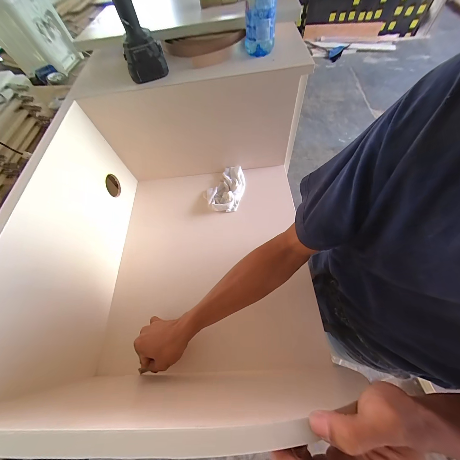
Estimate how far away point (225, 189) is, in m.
0.596
